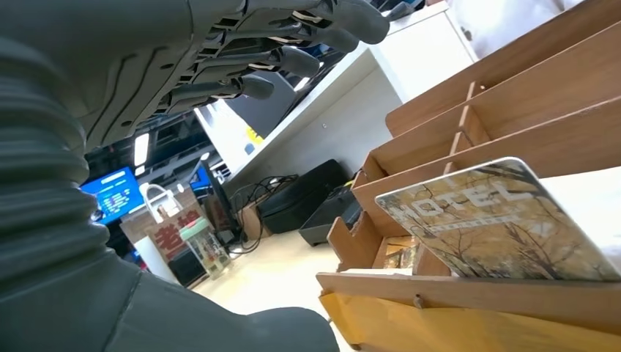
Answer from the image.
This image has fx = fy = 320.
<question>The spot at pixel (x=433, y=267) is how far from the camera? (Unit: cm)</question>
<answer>14.7 cm</answer>
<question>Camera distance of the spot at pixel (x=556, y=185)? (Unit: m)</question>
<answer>0.139 m</answer>
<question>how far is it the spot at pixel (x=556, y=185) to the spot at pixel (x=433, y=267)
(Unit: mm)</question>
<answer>65 mm</answer>
